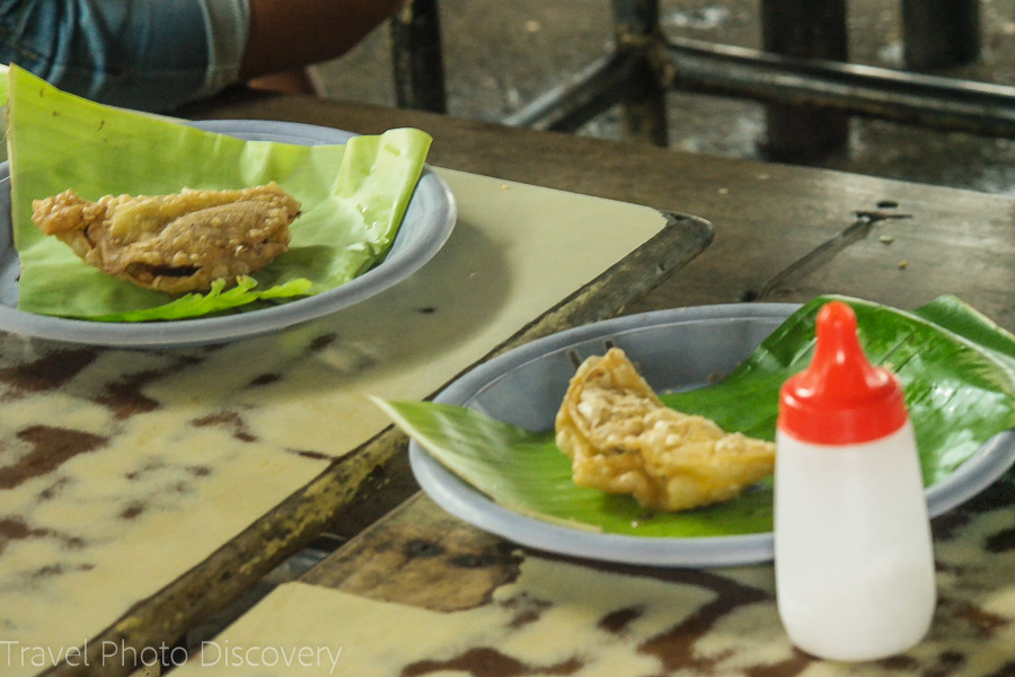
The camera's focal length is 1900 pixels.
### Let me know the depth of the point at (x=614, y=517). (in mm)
around 906 millimetres

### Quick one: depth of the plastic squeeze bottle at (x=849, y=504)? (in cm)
around 76.6 centimetres

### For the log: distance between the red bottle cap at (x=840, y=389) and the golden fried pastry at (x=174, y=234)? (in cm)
around 53.8 centimetres

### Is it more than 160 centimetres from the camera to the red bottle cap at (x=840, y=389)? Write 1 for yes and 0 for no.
0

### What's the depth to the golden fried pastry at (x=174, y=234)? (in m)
around 1.170 metres

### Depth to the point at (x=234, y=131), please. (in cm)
around 140.7 centimetres

